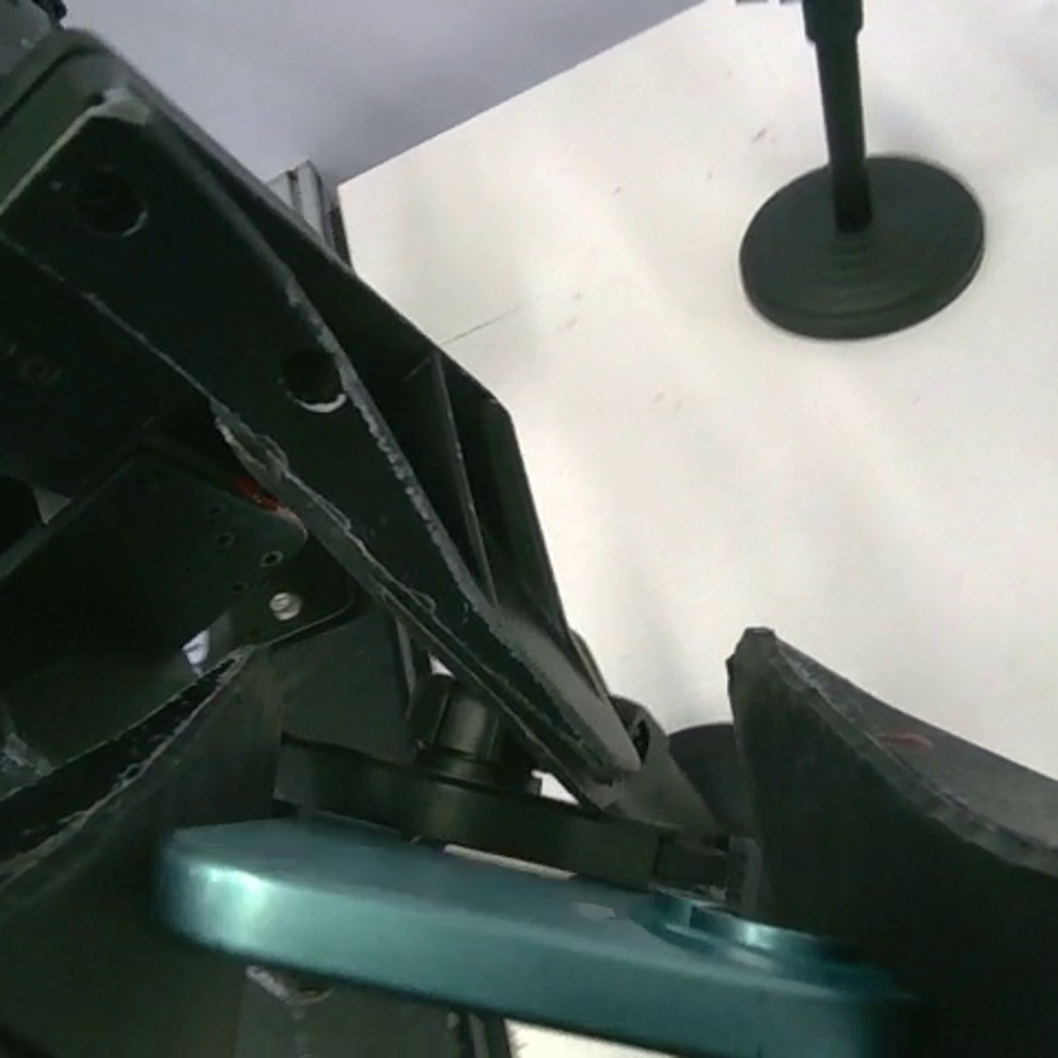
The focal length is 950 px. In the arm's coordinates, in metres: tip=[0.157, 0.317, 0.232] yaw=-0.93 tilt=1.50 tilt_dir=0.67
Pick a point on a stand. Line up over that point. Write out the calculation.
Stand: at (865, 241)
Spot straight below the gripper: (523, 657)
Offset right in the picture ≈ 0.095 m
Offset up in the picture ≈ 0.300 m
Picture right, in the arm's axes = (cos(yaw), sin(yaw)) = (cos(-0.93), sin(-0.93)) = (0.598, -0.802)
Picture up, in the arm's axes = (-sin(yaw), cos(yaw)) = (0.802, 0.598)
Move = offset right × picture right + offset up × picture up = 0.095 × (0.598, -0.802) + 0.300 × (0.802, 0.598) = (0.297, 0.103) m
Goal = tip + move = (0.157, 0.317) + (0.297, 0.103) = (0.454, 0.420) m
Length of the move = √(0.297² + 0.103²) = 0.314 m
Lined up before moving (within 0.02 m)? 0.314 ≥ 0.02, so no
